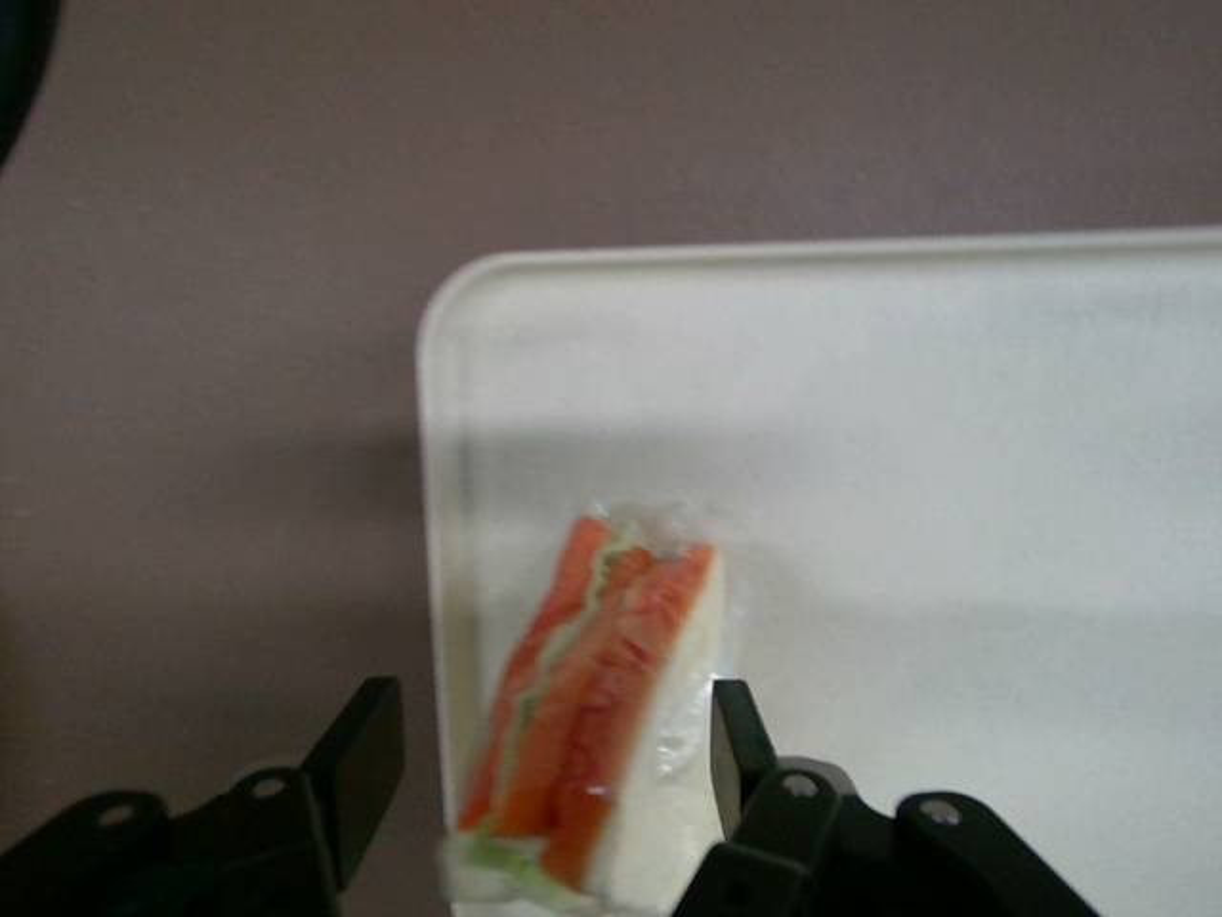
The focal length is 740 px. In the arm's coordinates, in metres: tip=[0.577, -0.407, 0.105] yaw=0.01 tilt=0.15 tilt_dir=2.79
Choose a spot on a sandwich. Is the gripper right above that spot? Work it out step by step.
Sandwich: pixel (608, 717)
Spot straight below the gripper: (586, 652)
Offset right in the image ≈ 0.008 m
Offset up in the image ≈ -0.011 m
Image right, in the arm's axes = (cos(yaw), sin(yaw)) = (cos(0.01), sin(0.01)) = (1.000, 0.010)
Image up, in the arm's axes = (-sin(yaw), cos(yaw)) = (-0.010, 1.000)
Move = offset right * image right + offset up * image up = 0.008 * (1.000, 0.010) + (-0.011) * (-0.010, 1.000) = (0.008, -0.011) m
Target = tip + move = (0.577, -0.407) + (0.008, -0.011) = (0.585, -0.418) m
Distance to move = sqrt(0.008^2 + (-0.011)^2) = 0.014 m
Lined up (within 0.02 m)? 0.014 < 0.02, so yes
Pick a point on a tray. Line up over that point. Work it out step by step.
Tray: pixel (919, 440)
Spot straight below the gripper: (586, 652)
Offset right in the image ≈ 0.101 m
Offset up in the image ≈ 0.051 m
Image right, in the arm's axes = (cos(yaw), sin(yaw)) = (cos(0.01), sin(0.01)) = (1.000, 0.010)
Image up, in the arm's axes = (-sin(yaw), cos(yaw)) = (-0.010, 1.000)
Move = offset right * image right + offset up * image up = 0.101 * (1.000, 0.010) + 0.051 * (-0.010, 1.000) = (0.100, 0.052) m
Target = tip + move = (0.577, -0.407) + (0.100, 0.052) = (0.677, -0.355) m
Distance to move = sqrt(0.100^2 + 0.052^2) = 0.113 m
Lined up to begin with (within 0.02 m)? 0.113 >= 0.02, so no
